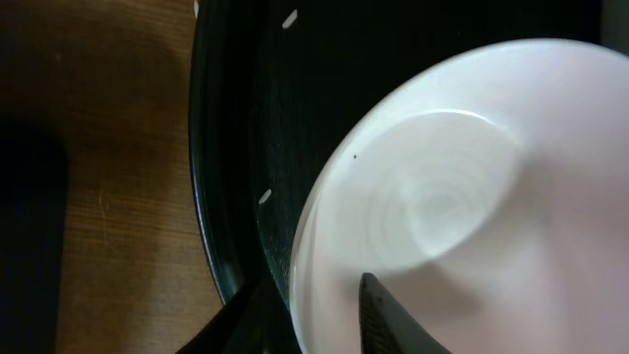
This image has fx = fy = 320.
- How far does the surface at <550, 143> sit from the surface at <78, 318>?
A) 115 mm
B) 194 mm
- B) 194 mm
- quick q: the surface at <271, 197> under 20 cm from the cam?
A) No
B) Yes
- B) Yes
